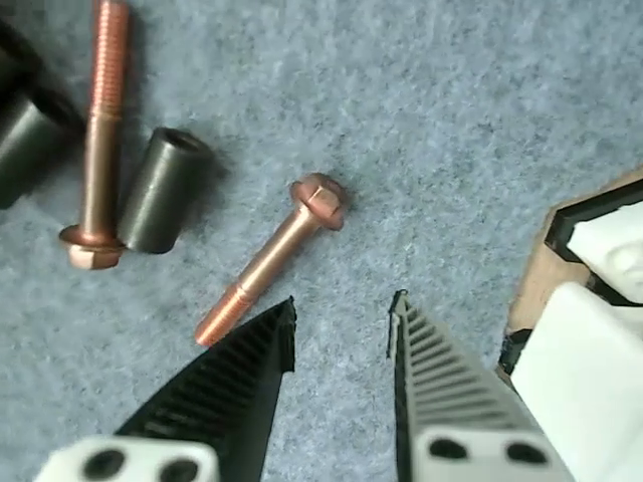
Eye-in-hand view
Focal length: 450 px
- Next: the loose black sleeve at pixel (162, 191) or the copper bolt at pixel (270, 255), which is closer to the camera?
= loose black sleeve
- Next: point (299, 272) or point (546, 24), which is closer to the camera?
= point (546, 24)
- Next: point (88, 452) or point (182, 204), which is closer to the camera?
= point (88, 452)
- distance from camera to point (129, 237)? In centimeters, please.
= 13.6
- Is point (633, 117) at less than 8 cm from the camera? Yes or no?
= No
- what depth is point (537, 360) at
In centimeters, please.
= 13.6
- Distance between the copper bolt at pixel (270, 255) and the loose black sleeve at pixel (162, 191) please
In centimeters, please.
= 4.0
